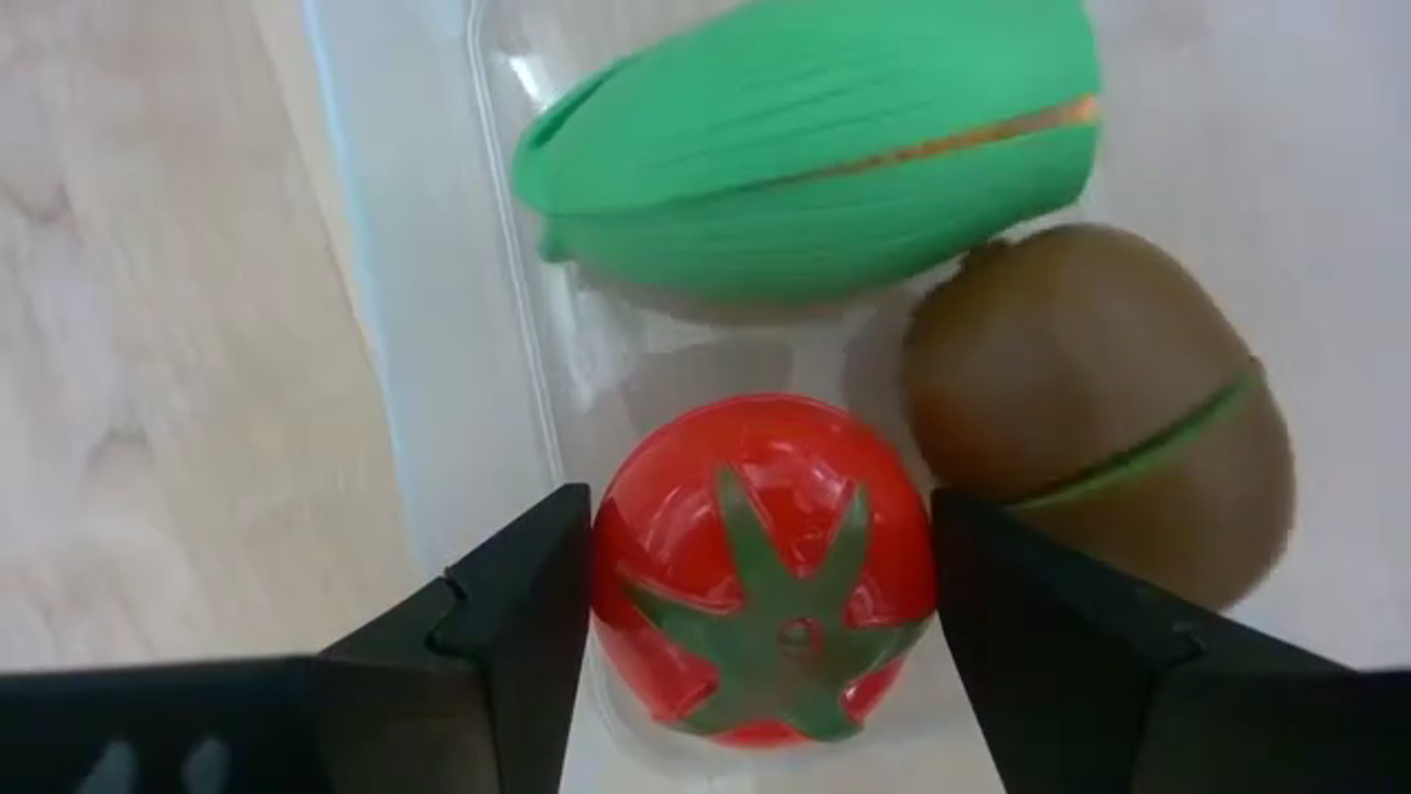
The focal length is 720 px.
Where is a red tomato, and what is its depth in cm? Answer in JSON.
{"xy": [761, 570], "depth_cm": 9.4}
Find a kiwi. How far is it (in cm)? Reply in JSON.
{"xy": [1103, 409], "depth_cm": 9.3}
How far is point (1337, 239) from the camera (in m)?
0.141
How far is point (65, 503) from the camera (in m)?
0.139
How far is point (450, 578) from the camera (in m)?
0.075
